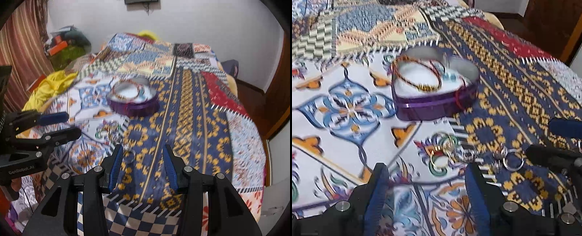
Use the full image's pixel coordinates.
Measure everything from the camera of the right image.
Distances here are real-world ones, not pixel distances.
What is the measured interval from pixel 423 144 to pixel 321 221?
132 millimetres

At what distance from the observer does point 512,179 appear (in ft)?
0.540

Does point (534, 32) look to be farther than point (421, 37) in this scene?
Yes

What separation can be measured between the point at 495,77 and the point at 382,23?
0.684 feet

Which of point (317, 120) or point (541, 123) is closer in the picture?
point (317, 120)

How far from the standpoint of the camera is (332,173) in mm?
129

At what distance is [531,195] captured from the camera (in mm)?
152

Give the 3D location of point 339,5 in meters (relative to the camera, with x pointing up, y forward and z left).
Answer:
(0.336, 0.477, 0.287)

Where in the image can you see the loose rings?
[513,160]

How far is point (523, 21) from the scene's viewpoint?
6.250ft

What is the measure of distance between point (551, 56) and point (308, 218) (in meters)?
0.424

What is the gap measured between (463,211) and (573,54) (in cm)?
126.5

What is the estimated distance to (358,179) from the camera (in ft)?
0.432

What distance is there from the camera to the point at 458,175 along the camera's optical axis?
0.169 m

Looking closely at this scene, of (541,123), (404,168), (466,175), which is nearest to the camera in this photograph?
(466,175)

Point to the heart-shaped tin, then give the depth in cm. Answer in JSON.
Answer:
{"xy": [435, 100], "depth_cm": 19.1}

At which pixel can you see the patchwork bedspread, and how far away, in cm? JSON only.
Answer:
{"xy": [323, 103], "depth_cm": 18.5}

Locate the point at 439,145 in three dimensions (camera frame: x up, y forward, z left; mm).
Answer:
(-27, 190, -2)

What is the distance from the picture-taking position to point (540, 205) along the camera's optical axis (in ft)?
0.471

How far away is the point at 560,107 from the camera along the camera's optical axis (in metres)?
0.225
